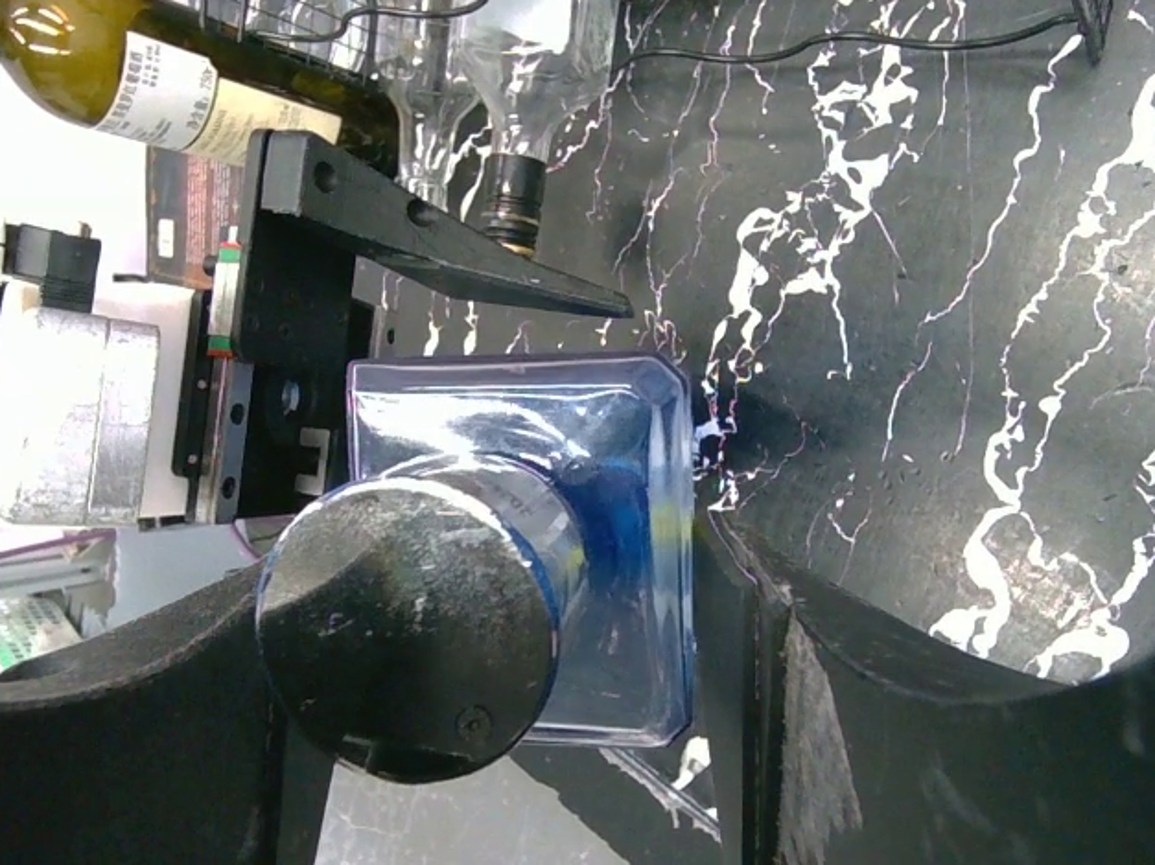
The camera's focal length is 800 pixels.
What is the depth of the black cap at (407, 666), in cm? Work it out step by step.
Real size ≈ 3.4 cm
Edges: (407, 479), (407, 781)
Size in the image = 781 − 479 = 302 px
Depth = focal length × real size ÷ size in the image = 800 × 3.4 ÷ 302 = 9.0 cm
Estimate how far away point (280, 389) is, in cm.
23.1
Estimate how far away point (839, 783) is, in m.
0.076
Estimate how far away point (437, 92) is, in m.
0.435
